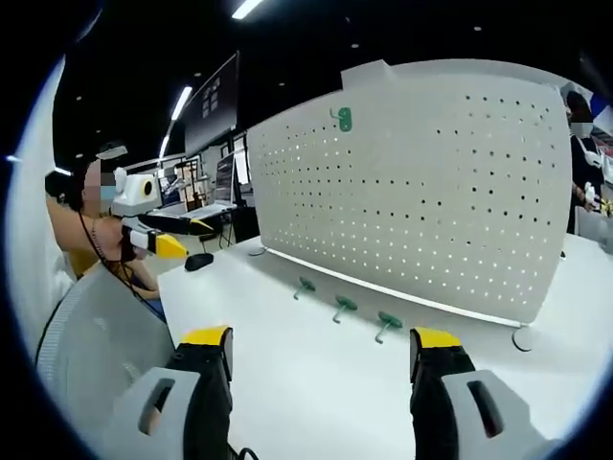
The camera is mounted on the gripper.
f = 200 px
What's the range from the camera to the spot at column 307, row 397? Measure in cm. -> The range from the camera to the spot at column 307, row 397 is 17.9 cm.
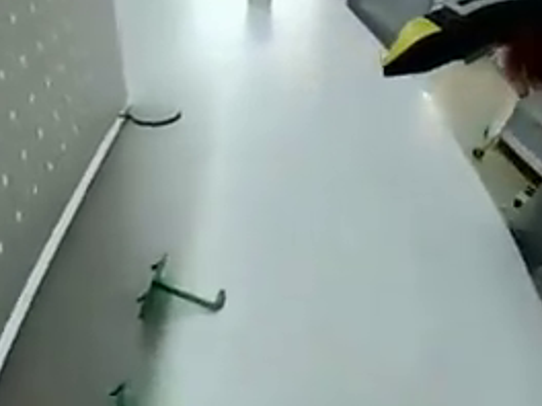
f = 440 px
What's the range from the camera to the spot at column 499, row 103? Measure in cm. -> The range from the camera to the spot at column 499, row 103 is 254.8 cm.
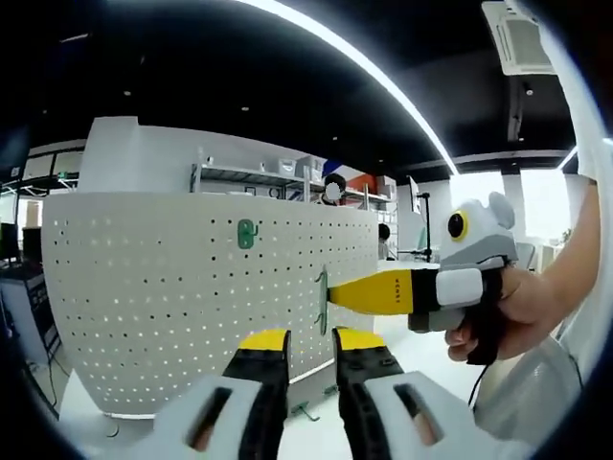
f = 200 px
What's the range from the camera to the spot at column 310, row 361? Measure in cm. -> The range from the camera to the spot at column 310, row 361 is 38.1 cm.
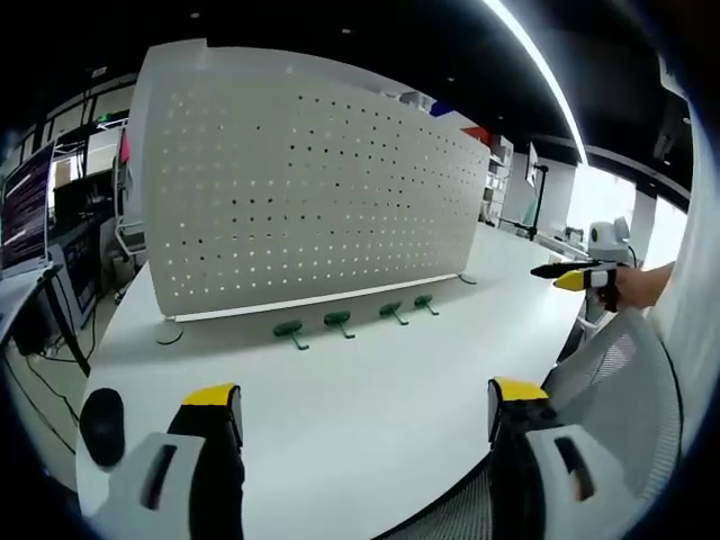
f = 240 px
What's the range from the camera to the spot at column 450, row 379? Measure in cm. -> The range from the camera to the spot at column 450, row 379 is 28.2 cm.
